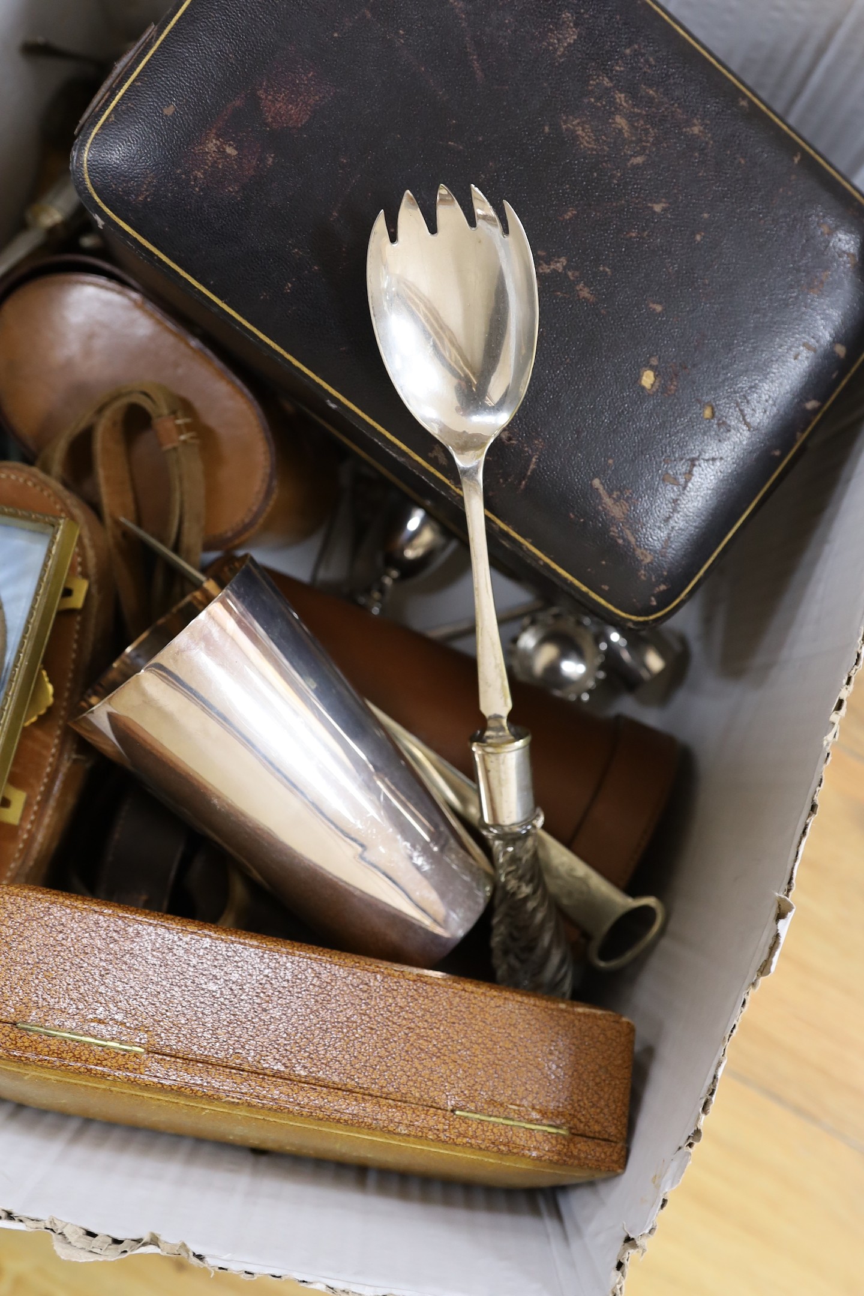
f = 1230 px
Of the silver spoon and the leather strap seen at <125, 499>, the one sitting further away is the leather strap.
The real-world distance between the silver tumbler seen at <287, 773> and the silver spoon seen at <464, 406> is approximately 12.9 centimeters.
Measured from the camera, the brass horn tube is 43.7 centimeters away.
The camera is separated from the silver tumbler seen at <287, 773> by 38.6 centimeters.
